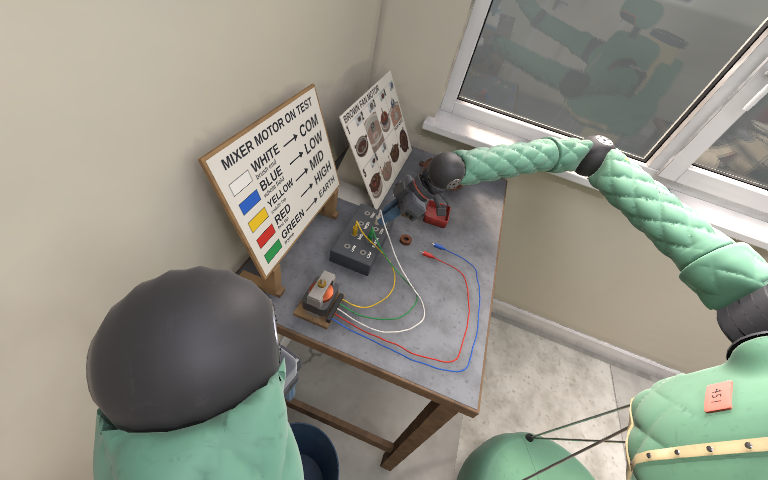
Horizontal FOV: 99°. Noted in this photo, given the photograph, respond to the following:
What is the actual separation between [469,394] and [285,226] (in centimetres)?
53.1

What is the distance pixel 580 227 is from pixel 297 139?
1197 mm

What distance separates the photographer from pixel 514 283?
1683 millimetres

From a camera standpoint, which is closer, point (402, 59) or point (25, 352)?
point (25, 352)

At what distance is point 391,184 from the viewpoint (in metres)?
1.131

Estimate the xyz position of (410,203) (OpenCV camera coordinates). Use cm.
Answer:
(6.3, -8.7, 78.7)

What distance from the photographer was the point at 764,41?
91.5cm

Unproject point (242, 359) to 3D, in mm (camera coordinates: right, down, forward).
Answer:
(-66, 56, 154)

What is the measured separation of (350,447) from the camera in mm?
1281

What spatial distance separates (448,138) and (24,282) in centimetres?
122.3

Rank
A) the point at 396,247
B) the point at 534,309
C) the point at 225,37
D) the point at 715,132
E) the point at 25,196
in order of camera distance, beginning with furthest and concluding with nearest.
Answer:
the point at 534,309, the point at 715,132, the point at 396,247, the point at 225,37, the point at 25,196

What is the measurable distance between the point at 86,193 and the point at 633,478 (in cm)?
101.6

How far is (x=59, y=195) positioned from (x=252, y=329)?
0.377 metres

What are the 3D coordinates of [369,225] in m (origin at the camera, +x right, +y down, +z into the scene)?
(-0.040, -0.040, 0.918)

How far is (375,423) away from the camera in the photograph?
135.5 cm

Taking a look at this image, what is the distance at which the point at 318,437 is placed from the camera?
1.073 meters

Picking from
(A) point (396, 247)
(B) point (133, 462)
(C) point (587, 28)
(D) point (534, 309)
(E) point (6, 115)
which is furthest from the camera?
(C) point (587, 28)

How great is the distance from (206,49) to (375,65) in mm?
840

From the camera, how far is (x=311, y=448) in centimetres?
116.6

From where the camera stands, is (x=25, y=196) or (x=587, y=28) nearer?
(x=25, y=196)

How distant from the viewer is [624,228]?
130.5 cm

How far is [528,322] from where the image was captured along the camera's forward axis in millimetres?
1817

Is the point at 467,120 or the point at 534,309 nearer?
the point at 467,120
